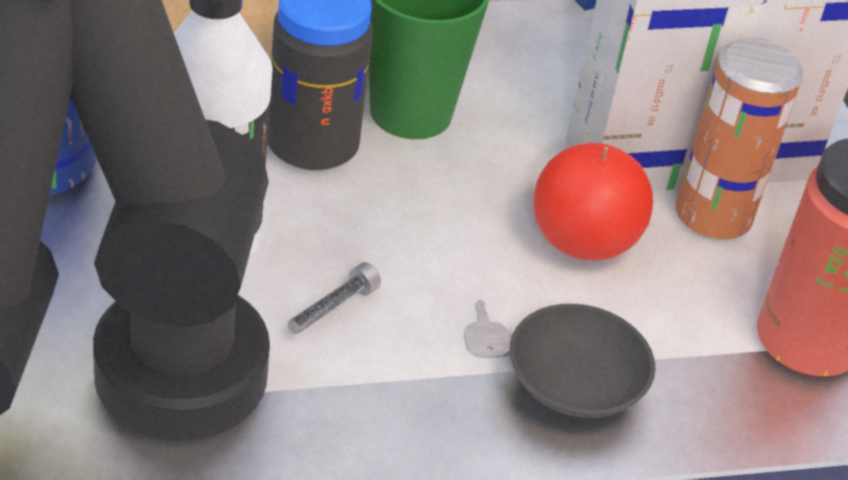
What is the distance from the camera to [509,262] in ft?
3.549

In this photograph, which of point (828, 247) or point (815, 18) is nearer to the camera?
point (828, 247)

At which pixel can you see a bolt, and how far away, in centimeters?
(357, 283), 103.4 centimeters

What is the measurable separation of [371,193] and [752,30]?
268mm

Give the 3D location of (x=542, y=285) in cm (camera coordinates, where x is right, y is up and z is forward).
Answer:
(7.5, -2.9, 107.0)

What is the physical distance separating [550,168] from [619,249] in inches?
2.64

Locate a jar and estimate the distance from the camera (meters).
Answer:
(319, 81), 1.064 meters

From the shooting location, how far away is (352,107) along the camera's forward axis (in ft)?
3.582

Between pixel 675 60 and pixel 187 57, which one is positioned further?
pixel 675 60

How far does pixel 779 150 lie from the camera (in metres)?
1.147

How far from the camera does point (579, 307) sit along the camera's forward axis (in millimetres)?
1028

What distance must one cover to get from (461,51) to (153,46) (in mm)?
345

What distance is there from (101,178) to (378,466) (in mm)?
288

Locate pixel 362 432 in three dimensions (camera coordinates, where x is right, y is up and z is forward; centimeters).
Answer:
(-3.5, -11.1, 96.7)

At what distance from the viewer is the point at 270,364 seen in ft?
3.269

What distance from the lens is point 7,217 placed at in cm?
81.6

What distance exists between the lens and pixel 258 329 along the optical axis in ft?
3.176

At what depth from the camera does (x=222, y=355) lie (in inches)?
37.14
